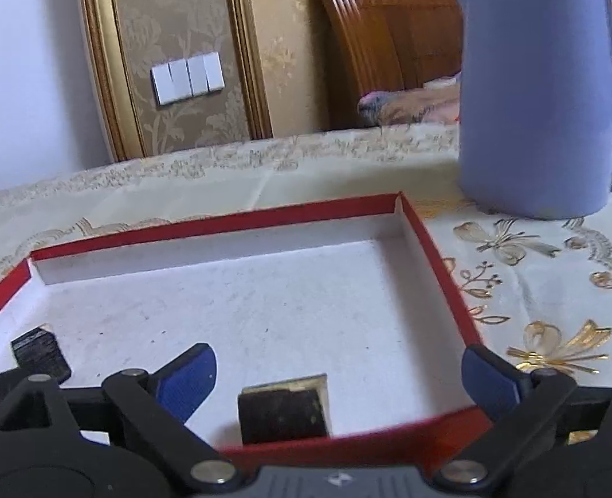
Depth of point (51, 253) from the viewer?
32.0 centimetres
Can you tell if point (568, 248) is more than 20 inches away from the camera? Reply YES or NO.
NO
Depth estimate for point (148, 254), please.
32.1 centimetres
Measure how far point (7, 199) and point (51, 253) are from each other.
48.5 centimetres
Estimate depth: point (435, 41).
128.8 centimetres
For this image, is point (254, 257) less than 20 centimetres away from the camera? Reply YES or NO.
NO
